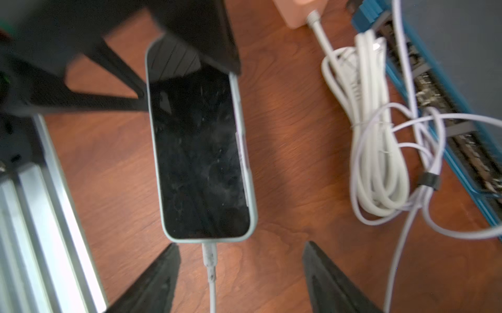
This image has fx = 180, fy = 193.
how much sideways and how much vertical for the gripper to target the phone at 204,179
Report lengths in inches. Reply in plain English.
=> 1 inch left and 1 inch up, roughly.
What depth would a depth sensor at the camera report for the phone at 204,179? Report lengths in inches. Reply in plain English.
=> 5 inches or so.
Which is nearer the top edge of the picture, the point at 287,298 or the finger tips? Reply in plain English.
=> The finger tips are nearer the top of the picture than the point at 287,298.
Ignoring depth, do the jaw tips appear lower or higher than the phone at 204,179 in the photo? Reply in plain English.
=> The jaw tips are lower in the photo.
